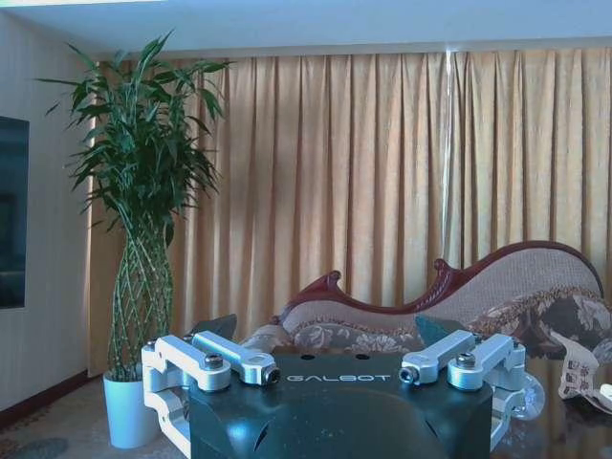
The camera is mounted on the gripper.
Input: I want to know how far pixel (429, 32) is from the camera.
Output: ~2.19 meters
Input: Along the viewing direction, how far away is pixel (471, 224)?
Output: ~2.51 meters
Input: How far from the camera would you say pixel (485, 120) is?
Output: ~2.51 meters
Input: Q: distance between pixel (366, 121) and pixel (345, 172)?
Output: ~0.37 meters
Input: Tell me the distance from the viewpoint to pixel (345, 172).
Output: ~2.57 meters
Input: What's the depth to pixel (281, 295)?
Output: ~2.62 meters
